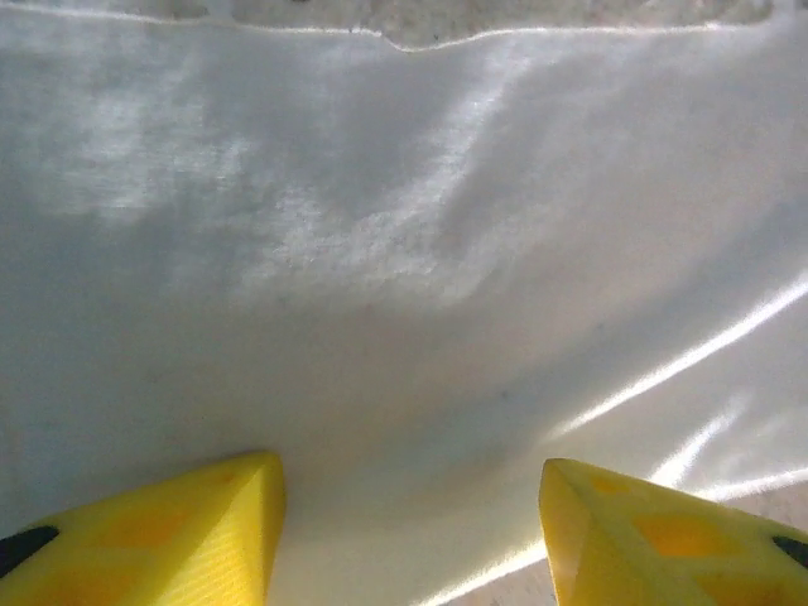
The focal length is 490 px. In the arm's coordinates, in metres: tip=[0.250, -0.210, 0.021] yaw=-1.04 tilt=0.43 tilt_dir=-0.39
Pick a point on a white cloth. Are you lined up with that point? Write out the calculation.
White cloth: at (424, 274)
Spot straight below the gripper: (393, 454)
Offset right in the picture ≈ 0.006 m
Offset up in the picture ≈ 0.038 m
Picture right, in the arm's axes = (cos(yaw), sin(yaw)) = (cos(-1.04), sin(-1.04)) = (0.506, -0.862)
Picture up, in the arm's axes = (-sin(yaw), cos(yaw)) = (0.862, 0.506)
Move = offset right × picture right + offset up × picture up = 0.006 × (0.506, -0.862) + 0.038 × (0.862, 0.506) = (0.036, 0.014) m
Goal = tip + move = (0.250, -0.210) + (0.036, 0.014) = (0.286, -0.196) m
Length of the move = √(0.036² + 0.014²) = 0.039 m
Lined up (within 0.02 m)? 0.039 ≥ 0.02, so no
